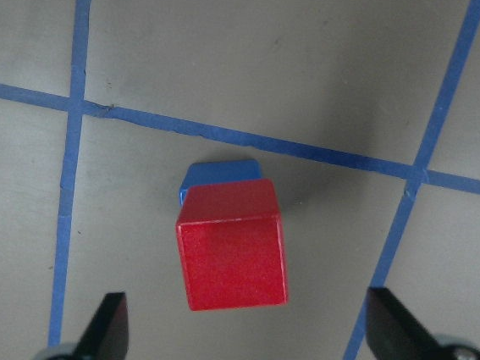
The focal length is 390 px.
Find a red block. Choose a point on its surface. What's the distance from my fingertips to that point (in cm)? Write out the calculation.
Where the fingertips would meet: pixel (244, 301), depth ~ 16.0 cm
Red block: pixel (228, 230), depth ~ 17.9 cm
Ahead = object depth - fingertip depth = 17.9 - 16.0 = 1.9 cm
Right of the fingertips ~ -0.6 cm
Down from the fingertips ~ -2.5 cm
Total distance = sqrt(ahead**2 + right**2 + down**2) = sqrt(1.9**2 + (-0.6)**2 + (-2.5)**2) = 3.2 cm
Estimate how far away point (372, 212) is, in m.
0.28
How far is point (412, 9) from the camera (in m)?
0.24
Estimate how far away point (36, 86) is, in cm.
26.5
